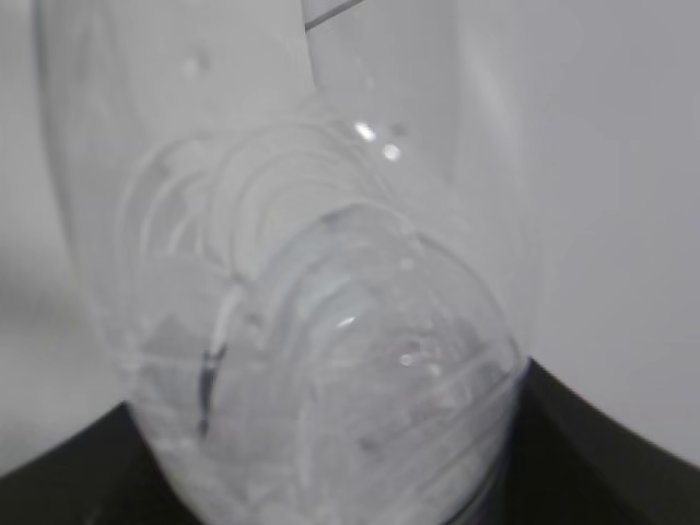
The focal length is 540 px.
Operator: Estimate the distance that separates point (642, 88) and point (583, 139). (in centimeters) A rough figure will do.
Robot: 5 centimeters
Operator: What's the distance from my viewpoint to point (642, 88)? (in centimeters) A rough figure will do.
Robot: 35 centimeters
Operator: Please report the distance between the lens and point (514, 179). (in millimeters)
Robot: 382 millimeters
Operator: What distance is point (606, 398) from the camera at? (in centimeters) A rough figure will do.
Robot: 34 centimeters
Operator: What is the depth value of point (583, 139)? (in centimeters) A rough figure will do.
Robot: 37 centimeters
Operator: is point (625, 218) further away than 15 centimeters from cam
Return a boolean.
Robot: true
